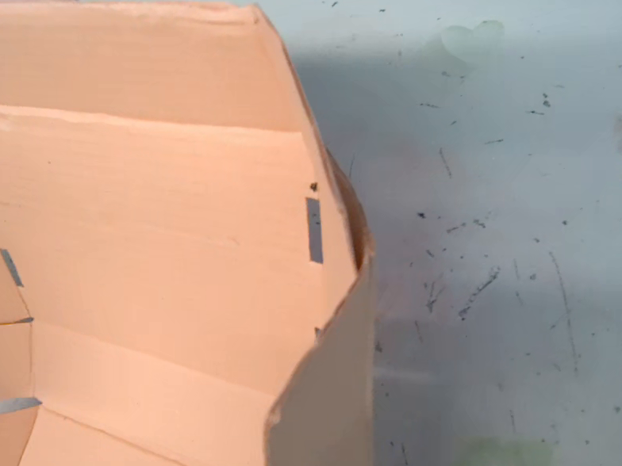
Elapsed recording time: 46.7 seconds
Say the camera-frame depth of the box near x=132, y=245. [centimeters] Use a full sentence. Measured from the camera, the box near x=132, y=245 is 18.7 cm away.
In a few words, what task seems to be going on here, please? Possibly folding or handling cardboard
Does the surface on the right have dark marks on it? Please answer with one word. Yes
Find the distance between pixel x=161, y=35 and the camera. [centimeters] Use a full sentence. Pixel x=161, y=35 appears at a camera distance of 12.3 cm.
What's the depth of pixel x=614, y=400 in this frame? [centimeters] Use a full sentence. Measured from the camera, pixel x=614, y=400 is 21.4 cm away.
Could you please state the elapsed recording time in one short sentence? The elapsed recording time is 46.7 seconds.
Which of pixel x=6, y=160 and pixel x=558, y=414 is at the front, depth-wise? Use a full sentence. Of pixel x=558, y=414 and pixel x=6, y=160, the one nearer the lens is pixel x=6, y=160.
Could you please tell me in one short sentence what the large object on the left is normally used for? It is normally used for holding, storing or shipping things.
